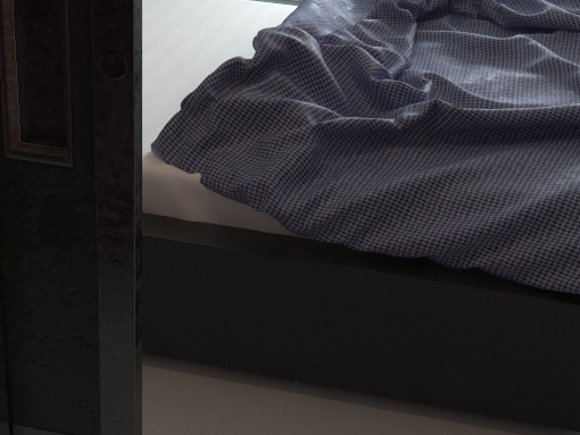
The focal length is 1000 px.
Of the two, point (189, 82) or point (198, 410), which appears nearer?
point (198, 410)

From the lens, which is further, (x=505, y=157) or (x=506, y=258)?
(x=505, y=157)

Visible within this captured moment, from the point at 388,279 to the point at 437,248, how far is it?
119 mm

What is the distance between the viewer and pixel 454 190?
2080 mm

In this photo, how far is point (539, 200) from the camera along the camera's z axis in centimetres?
202

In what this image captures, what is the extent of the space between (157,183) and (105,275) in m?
1.31

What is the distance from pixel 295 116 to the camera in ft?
7.13

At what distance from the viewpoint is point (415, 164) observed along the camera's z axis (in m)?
2.19

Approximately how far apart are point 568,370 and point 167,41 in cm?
156

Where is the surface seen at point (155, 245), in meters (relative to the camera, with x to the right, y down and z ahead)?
(-0.28, 0.06, 2.13)

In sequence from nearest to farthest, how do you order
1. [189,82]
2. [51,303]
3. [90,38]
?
[90,38]
[51,303]
[189,82]

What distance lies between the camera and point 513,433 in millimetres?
2150

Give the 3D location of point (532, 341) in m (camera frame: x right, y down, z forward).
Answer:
(0.49, 0.25, 2.04)

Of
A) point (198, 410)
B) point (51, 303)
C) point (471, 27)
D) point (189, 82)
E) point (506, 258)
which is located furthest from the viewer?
point (471, 27)

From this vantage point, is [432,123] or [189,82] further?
[189,82]

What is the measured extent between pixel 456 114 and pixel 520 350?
533mm

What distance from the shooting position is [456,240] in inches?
79.3

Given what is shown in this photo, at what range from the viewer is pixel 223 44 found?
299 centimetres

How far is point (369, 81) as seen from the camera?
2400 mm

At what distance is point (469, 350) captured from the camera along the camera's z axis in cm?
208

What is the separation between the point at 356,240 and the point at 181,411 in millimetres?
521

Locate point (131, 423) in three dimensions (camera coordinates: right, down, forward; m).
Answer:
(-0.15, 0.19, 0.96)

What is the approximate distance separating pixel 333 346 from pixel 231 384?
0.85ft
